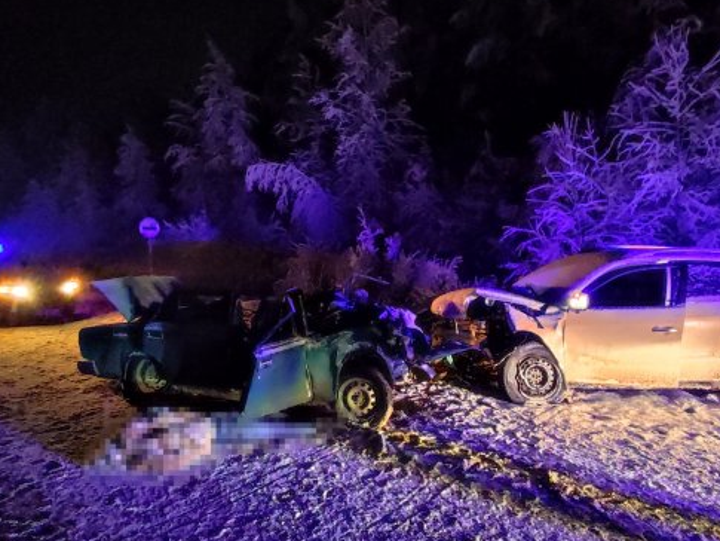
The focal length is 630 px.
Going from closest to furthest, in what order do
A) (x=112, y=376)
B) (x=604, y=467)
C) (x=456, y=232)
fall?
1. (x=604, y=467)
2. (x=112, y=376)
3. (x=456, y=232)

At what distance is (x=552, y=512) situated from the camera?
14.1 feet

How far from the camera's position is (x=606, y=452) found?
535 cm

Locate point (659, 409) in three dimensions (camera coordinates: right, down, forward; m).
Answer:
(3.13, 1.45, 6.52)

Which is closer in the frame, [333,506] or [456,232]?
[333,506]

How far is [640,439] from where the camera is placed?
223 inches

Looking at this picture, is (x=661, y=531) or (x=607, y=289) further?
(x=607, y=289)

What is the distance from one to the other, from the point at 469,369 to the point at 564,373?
1278 mm

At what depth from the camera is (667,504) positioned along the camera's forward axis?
440 cm

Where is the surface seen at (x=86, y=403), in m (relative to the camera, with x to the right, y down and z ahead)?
(-3.09, 1.50, 7.11)

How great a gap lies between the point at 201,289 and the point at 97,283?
3.73 ft

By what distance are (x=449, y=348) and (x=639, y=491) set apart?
8.35 ft

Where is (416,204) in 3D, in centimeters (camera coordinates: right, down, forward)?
(172, -201, 1912)

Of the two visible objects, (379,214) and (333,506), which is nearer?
(333,506)

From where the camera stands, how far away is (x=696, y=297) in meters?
6.54

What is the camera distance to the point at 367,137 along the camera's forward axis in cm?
2015

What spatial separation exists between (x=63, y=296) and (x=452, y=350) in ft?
32.2

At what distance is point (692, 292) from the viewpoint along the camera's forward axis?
6.73 m

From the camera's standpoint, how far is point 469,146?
20964mm

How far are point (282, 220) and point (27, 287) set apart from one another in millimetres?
13557

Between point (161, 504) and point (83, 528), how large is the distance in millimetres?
530

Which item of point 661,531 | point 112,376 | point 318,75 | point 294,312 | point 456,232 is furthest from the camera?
point 318,75

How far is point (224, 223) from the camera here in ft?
91.4
